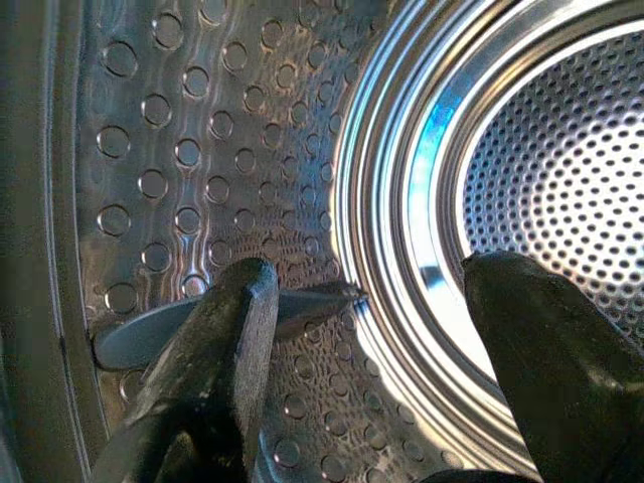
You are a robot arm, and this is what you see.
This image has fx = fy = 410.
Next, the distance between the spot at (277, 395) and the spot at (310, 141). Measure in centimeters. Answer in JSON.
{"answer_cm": 27}
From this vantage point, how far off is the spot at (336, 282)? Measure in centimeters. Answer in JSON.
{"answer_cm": 50}
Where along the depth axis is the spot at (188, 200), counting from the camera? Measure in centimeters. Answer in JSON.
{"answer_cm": 33}
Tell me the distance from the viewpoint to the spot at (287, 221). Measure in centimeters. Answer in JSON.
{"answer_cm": 46}
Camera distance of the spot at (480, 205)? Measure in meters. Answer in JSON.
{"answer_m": 0.49}
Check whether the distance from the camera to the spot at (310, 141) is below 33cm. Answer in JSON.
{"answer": false}
